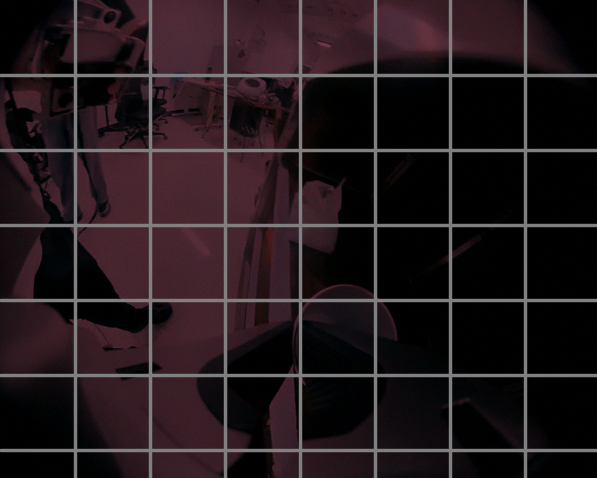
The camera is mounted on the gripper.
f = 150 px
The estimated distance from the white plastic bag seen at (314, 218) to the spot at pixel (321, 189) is 3 in.
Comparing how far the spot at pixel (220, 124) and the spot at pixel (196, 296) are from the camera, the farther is the spot at pixel (220, 124).
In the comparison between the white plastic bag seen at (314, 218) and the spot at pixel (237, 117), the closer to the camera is the white plastic bag seen at (314, 218).
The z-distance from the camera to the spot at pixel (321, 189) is 12 in.
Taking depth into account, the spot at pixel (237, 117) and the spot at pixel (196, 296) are 102 in apart.
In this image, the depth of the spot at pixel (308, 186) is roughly 12 in.
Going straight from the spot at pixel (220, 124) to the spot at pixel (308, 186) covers 115 in.
